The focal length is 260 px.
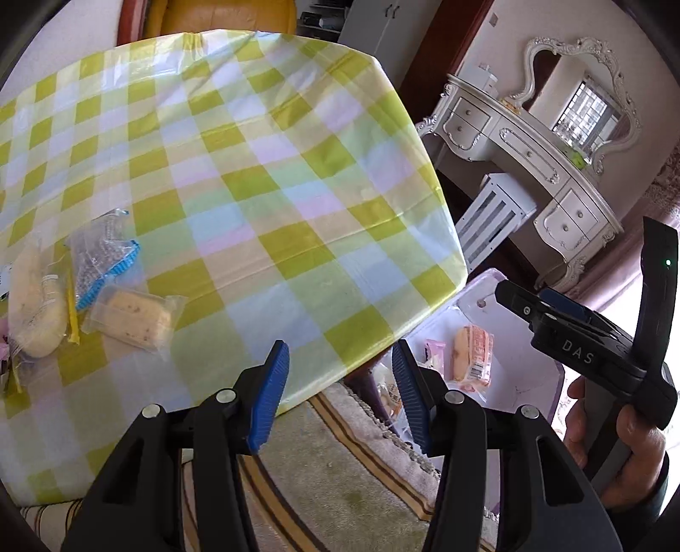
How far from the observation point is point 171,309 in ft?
0.537

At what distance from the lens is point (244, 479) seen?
0.368 feet

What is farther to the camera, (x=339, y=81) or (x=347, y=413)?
(x=339, y=81)

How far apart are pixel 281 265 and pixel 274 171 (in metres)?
0.144

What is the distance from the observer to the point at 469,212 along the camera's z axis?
43.08 inches

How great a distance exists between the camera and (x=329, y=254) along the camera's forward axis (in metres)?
0.251

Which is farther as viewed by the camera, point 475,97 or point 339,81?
point 475,97

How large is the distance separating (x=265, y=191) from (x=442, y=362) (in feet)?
1.098

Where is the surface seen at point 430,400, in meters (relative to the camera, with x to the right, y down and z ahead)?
(0.029, 0.038, 0.075)

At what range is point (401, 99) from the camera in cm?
130.4

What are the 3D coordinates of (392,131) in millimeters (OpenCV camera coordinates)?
(67, -194, 292)

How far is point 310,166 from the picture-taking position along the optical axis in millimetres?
317

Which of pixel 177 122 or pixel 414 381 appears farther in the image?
pixel 177 122

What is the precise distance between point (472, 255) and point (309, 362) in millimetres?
1212

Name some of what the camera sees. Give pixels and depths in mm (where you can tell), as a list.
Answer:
- blue-trimmed packet (104, 263)
- wrapped yellow cake slice (134, 323): 143 mm
- table (264, 178): 285 mm
- striped rug (340, 480): 120 mm

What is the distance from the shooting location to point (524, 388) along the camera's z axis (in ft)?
1.229

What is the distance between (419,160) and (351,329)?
22.5 cm

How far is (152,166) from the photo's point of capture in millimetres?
248
